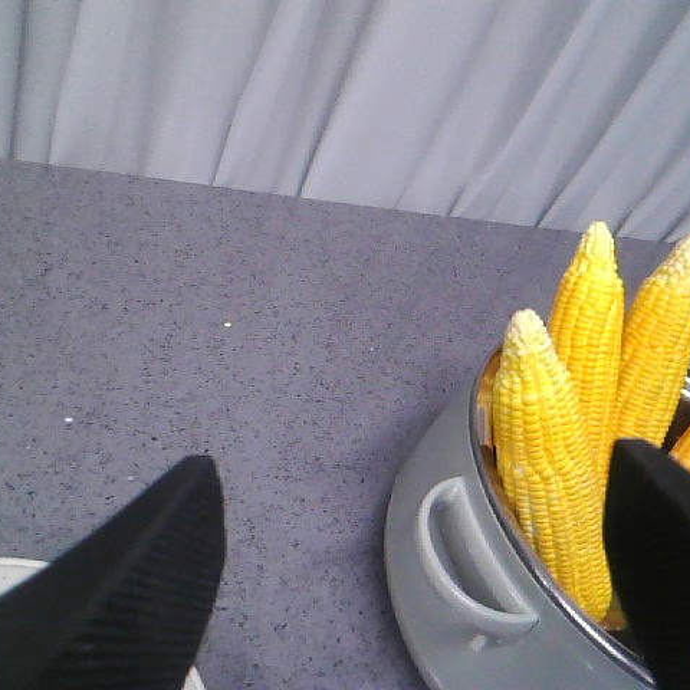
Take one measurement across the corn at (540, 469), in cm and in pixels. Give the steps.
Physical span ≈ 4.2 cm
Endpoints: (502, 479), (590, 457)
Span in pixels = √((590 - 502)² + (479 - 457)²) = 91 px
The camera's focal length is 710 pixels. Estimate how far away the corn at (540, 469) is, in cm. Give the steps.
Depth = focal length × physical span / span in pixels = 710 × 4.2 / 91 = 32.8 cm
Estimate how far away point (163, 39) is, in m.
0.55
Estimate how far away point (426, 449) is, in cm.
40.1
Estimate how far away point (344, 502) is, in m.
0.46
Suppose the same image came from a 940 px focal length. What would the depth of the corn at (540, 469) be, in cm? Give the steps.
Depth = focal length × physical span / span in pixels = 940 × 4.2 / 91 = 43.4 cm
